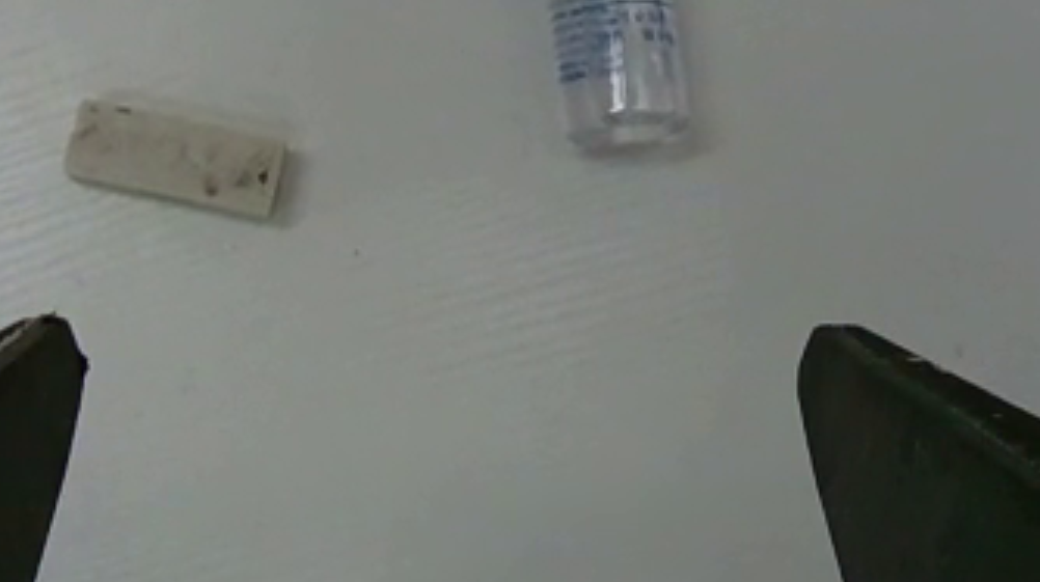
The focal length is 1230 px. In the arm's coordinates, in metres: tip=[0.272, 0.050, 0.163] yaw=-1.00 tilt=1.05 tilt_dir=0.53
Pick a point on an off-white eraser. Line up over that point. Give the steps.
Off-white eraser: pixel (135, 150)
Spot straight below the gripper: (399, 384)
Offset right in the image ≈ -0.067 m
Offset up in the image ≈ 0.058 m
Image right, in the arm's axes = (cos(yaw), sin(yaw)) = (cos(-1.00), sin(-1.00)) = (0.540, -0.841)
Image up, in the arm's axes = (-sin(yaw), cos(yaw)) = (0.841, 0.540)
Move = offset right × image right + offset up × image up = -0.067 × (0.540, -0.841) + 0.058 × (0.841, 0.540) = (0.013, 0.088) m
Target = tip + move = (0.272, 0.050) + (0.013, 0.088) = (0.285, 0.138) m
Length of the move = √(0.013² + 0.088²) = 0.089 m
Lined up already (within 0.02 m)? 0.089 ≥ 0.02, so no
